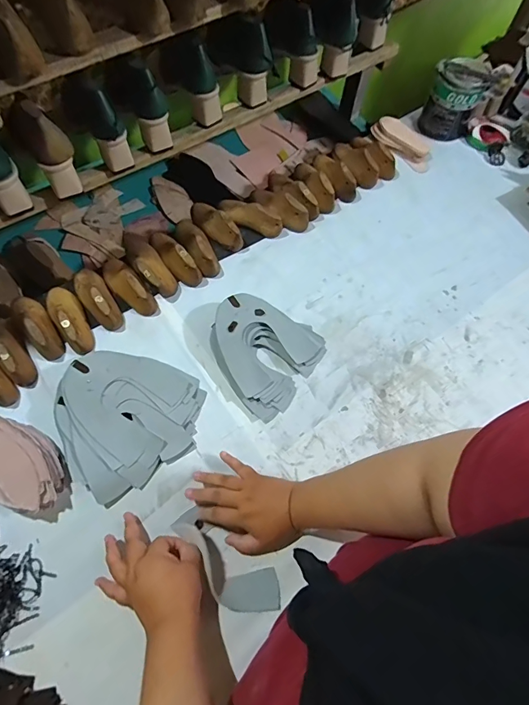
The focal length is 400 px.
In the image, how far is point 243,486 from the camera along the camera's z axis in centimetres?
56.1

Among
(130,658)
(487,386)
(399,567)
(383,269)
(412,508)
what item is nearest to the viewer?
(399,567)

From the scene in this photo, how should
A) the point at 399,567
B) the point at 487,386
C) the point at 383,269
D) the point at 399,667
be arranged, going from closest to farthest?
the point at 399,667 → the point at 399,567 → the point at 487,386 → the point at 383,269

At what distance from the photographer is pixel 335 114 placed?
116.6 cm

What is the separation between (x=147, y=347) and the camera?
0.702m

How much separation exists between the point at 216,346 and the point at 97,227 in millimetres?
526

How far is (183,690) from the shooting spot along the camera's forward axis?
397 millimetres

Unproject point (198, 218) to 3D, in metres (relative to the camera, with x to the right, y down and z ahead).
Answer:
(-0.132, -0.266, 0.797)

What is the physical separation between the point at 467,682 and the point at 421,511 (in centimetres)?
21.9

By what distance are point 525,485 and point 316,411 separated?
417 mm

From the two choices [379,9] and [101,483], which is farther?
[379,9]

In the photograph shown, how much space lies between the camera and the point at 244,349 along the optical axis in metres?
0.668

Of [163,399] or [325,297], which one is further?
[325,297]

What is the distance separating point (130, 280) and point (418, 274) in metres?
0.554

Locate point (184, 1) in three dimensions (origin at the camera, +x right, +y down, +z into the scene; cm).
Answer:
(-11.3, -49.5, 56.7)

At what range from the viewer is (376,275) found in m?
0.795

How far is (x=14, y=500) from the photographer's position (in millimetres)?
546

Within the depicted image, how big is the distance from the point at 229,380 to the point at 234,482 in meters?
0.171

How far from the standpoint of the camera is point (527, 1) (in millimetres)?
1258

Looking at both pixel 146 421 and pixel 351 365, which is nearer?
pixel 146 421

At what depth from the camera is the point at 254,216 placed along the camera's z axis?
2.570 feet

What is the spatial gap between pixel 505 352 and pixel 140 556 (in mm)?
692

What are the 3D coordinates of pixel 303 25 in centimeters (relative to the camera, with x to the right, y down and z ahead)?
(7.5, -62.8, 77.1)
